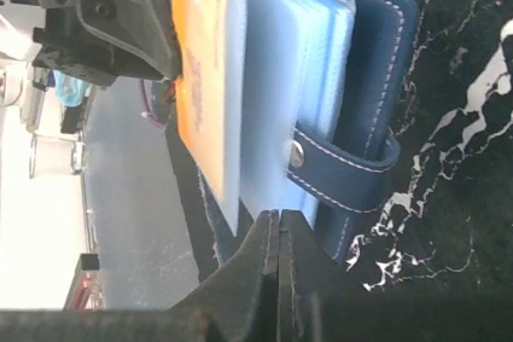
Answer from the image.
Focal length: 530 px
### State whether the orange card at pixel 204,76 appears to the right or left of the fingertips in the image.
left

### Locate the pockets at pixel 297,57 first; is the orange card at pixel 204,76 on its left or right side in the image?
left

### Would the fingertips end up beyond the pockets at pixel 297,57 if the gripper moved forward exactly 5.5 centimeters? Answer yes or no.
Yes

